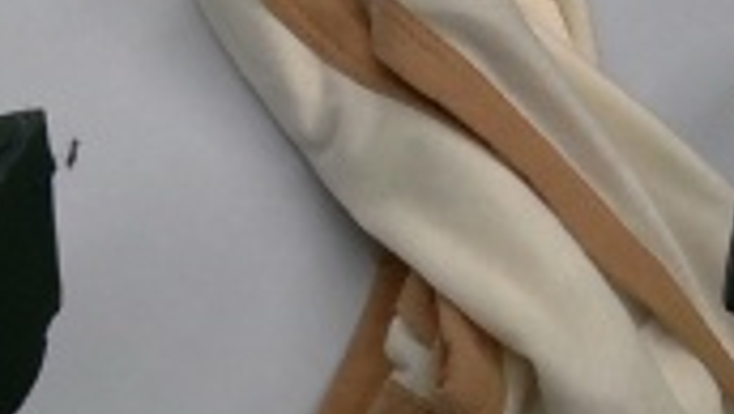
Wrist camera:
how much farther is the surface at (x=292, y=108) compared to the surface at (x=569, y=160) 31 mm.
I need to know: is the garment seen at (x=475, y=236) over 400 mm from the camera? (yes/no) No.
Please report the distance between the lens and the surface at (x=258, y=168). 215 mm.
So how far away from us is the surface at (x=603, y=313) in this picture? 160 mm.
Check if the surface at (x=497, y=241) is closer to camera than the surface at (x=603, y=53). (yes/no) Yes.
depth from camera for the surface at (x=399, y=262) 205 mm.
